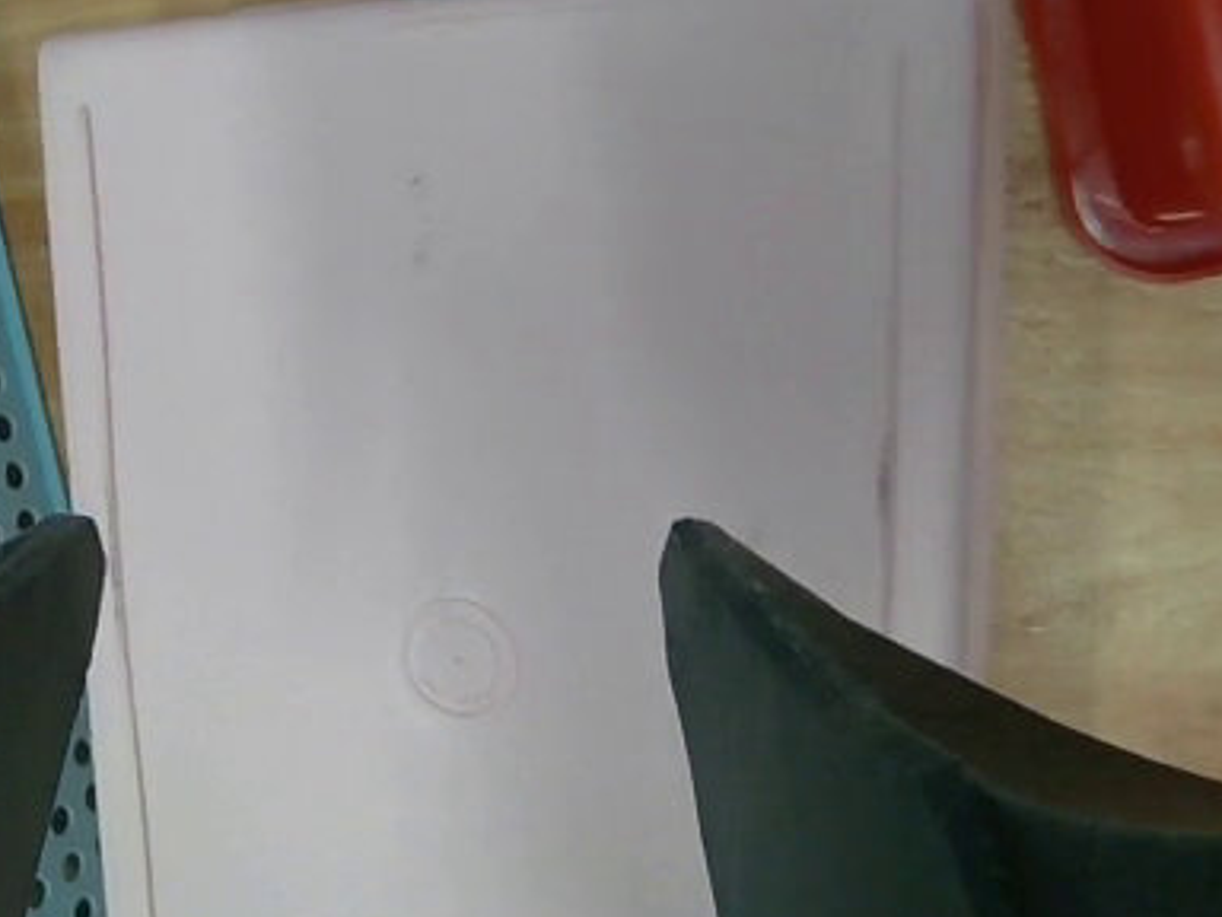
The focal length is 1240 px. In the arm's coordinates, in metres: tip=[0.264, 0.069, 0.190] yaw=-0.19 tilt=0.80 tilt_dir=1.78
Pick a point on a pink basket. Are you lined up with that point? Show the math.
Pink basket: pixel (501, 272)
Going straight down, the gripper lands at: (581, 428)
Error right in the image ≈ -0.016 m
Error up in the image ≈ 0.030 m
Image right, in the arm's axes = (cos(yaw), sin(yaw)) = (cos(-0.19), sin(-0.19)) = (0.982, -0.189)
Image up, in the arm's axes = (-sin(yaw), cos(yaw)) = (0.189, 0.982)
Move = error right × image right + error up × image up = -0.016 × (0.982, -0.189) + 0.030 × (0.189, 0.982) = (-0.010, 0.032) m
New position = tip + move = (0.264, 0.069) + (-0.010, 0.032) = (0.254, 0.101) m
Length of the move = √((-0.010)² + 0.032²) = 0.034 m
Lined up (within 0.02 m)? 0.034 ≥ 0.02, so no
